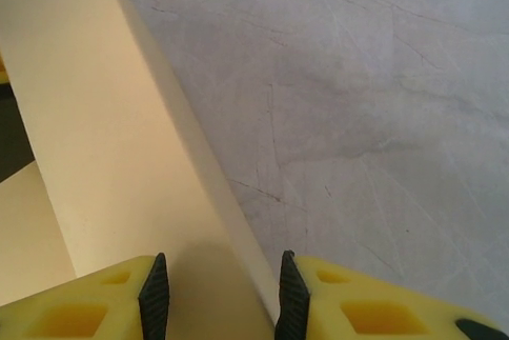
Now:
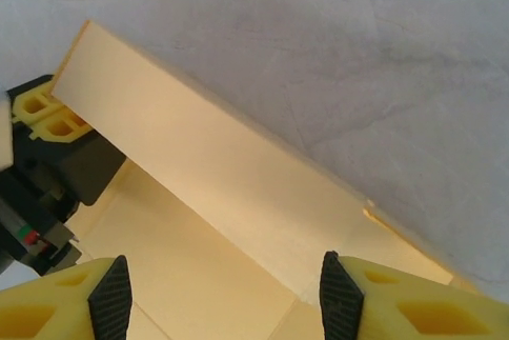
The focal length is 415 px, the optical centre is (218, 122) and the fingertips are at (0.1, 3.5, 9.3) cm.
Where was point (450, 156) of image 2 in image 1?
[446, 217]
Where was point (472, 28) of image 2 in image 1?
[500, 78]
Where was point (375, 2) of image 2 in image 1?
[398, 21]
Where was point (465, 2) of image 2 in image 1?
[497, 48]
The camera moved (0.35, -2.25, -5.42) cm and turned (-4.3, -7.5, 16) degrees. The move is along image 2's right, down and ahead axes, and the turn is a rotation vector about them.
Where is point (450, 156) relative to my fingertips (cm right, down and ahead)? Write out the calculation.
Match in image 1: (446, 217)
Lens distortion: small
Corrected for the turn = (446, 217) rotated by (4.3, 7.5, -16) degrees = (535, 113)
Shift in x = 535 - 450 = 85 px
Pixels from centre = 535 - 218 = 317 px
Depth = (focal length * move right - pixels from centre * move ahead) / shift = (415 * 0.35 - 317 * (-5.42)) / 85 = (145.25 - (-1718.14)) / 85 = 1863.39 / 85 = 21.9 cm
Right of the camera ~ 12.4 cm
Down from the camera ~ 1.8 cm
Offset = (right, down, depth) - fingertips = (12.4, 1.8, 21.9) - (0.1, 3.5, 9.3) = (12.3, -1.7, 12.6) cm
Would the fingertips close on that exact spot? no
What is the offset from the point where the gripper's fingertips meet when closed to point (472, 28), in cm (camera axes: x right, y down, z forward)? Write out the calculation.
Match in image 1: (500, 78)
Lens distortion: small
Corrected for the turn = (500, 78) rotated by (4.3, 7.5, -16) degrees = (562, -54)
Shift in x = 562 - 472 = 90 px
Pixels from centre = 562 - 218 = 344 px
Depth = (focal length * move right - pixels from centre * move ahead) / shift = (415 * 0.35 - 344 * (-5.42)) / 90 = (145.25 - (-1864.48)) / 90 = 2009.73 / 90 = 22.3 cm
Right of the camera ~ 13.9 cm
Down from the camera ~ -5.1 cm
Offset = (right, down, depth) - fingertips = (13.9, -5.1, 22.3) - (0.1, 3.5, 9.3) = (13.8, -8.6, 13.0) cm
Would the fingertips close on that exact spot? no
